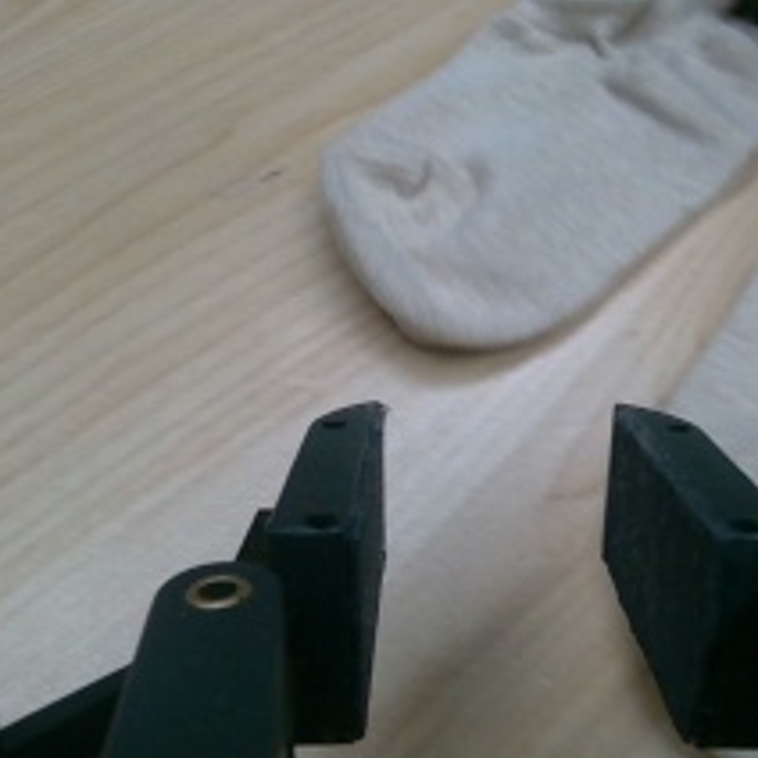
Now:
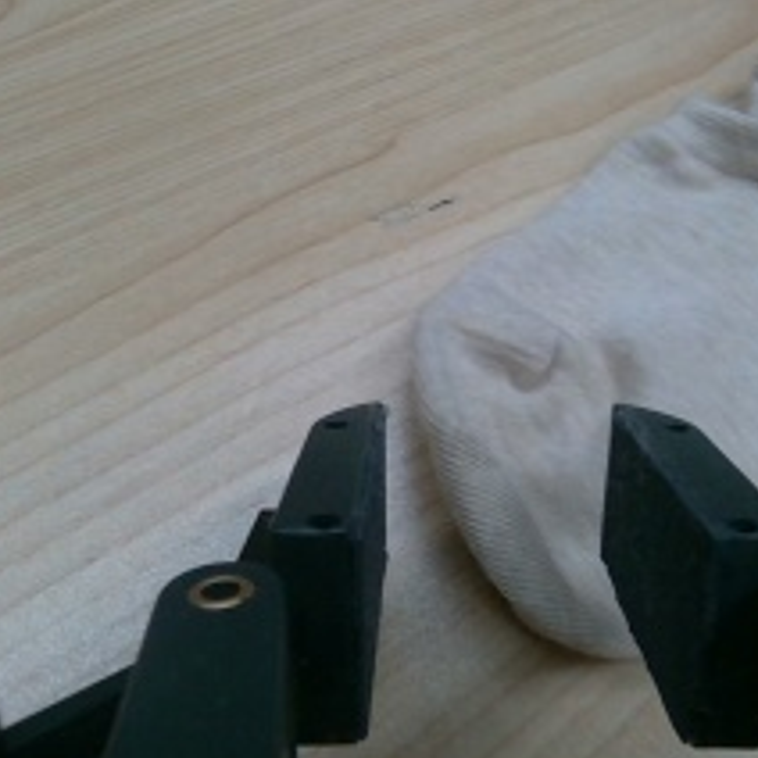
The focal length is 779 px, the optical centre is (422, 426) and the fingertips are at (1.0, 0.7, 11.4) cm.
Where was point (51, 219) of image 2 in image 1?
out of view
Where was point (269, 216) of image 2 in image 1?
[127, 206]
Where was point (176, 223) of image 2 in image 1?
[50, 222]
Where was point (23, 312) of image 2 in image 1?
out of view
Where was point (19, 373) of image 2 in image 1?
out of view
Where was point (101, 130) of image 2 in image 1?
out of view
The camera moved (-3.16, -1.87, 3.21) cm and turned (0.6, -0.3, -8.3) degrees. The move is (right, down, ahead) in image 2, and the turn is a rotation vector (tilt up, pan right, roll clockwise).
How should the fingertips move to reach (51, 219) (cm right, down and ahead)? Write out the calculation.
In image 1: out of view, so can't triangulate
Depth ≈ 15.2 cm
Right of the camera = (x - centre x) · depth / focal length = (51 - 422) · 15.2 / 779 = -7.2 cm
Down from the camera = (y - centre y) · depth / focal length = (219 - 426) · 15.2 / 779 = -4.0 cm
From the fingertips = (right, down, depth) - fingertips = (-7.2, -4.0, 15.2) - (1.0, 0.7, 11.4) = (-8.2, -4.7, 3.8) cm
Is that point where the fingertips would close? no
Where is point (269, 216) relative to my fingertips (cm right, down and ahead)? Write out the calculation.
In image 1: (127, 206)
Lens distortion: small
With the camera's turn undone = (127, 206) rotated by (-0.6, 0.3, 8.3) degrees = (167, 175)
Shift in x = 167 - 269 = -102 px
Pixels from centre = 167 - 422 = -255 px
Depth = (focal length · move right - pixels from centre · move ahead) / shift = (779 · (-3.16) - (-255) · 3.21) / (-102) = (-2461.64 - (-818.55)) / (-102) = -1643.09 / (-102) = 16.1 cm
Right of the camera = (x - centre x) · depth / focal length = (269 - 422) · 16.1 / 779 = -3.2 cm
Down from the camera = (y - centre y) · depth / focal length = (216 - 426) · 16.1 / 779 = -4.3 cm
From the fingertips = (right, down, depth) - fingertips = (-3.2, -4.3, 16.1) - (1.0, 0.7, 11.4) = (-4.2, -5.0, 4.7) cm
Is that point where the fingertips would close? no
